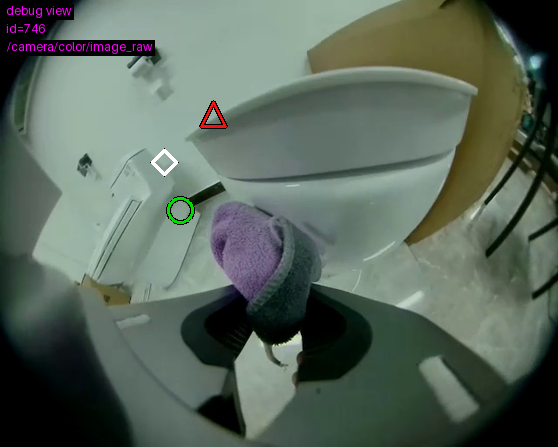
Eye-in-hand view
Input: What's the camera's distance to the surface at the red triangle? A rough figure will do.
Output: ~625 millimetres.
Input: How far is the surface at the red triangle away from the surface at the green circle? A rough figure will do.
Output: ~670 millimetres.
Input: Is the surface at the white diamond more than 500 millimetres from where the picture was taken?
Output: Yes.
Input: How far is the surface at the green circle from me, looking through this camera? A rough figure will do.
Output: ~808 millimetres.
